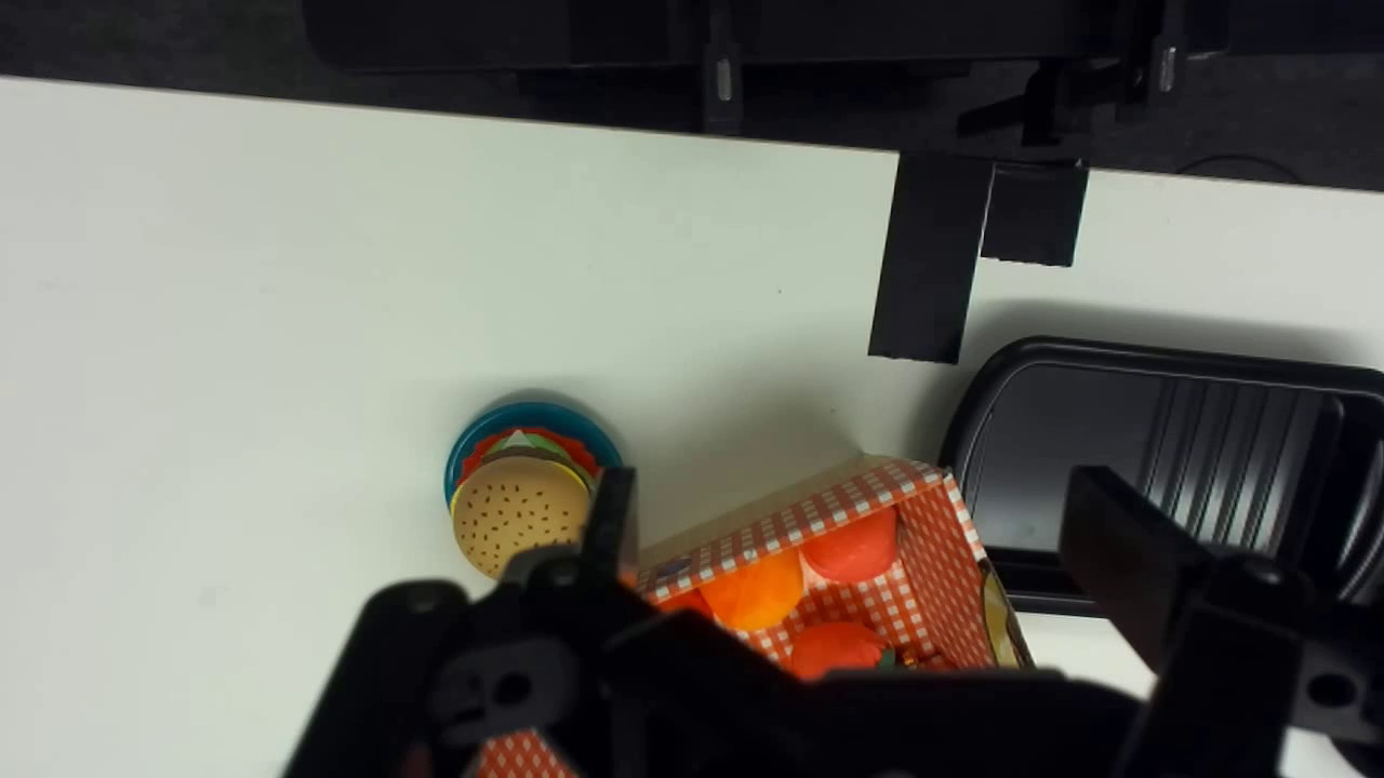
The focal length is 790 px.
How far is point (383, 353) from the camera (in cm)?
42.7
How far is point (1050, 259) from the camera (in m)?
0.432
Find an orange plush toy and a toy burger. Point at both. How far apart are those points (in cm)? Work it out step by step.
Orange plush toy: pixel (852, 552), depth: about 41.1 cm
Toy burger: pixel (531, 452), depth: about 39.8 cm
Gap across the image: about 17.2 cm
Depth gap = 41.1 - 39.8 = 1.3 cm
Total distance = sqrt(gap across the image^2 + depth gap^2) = sqrt(17.2^2 + 1.3^2) = 17.2 cm
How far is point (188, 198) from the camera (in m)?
0.405
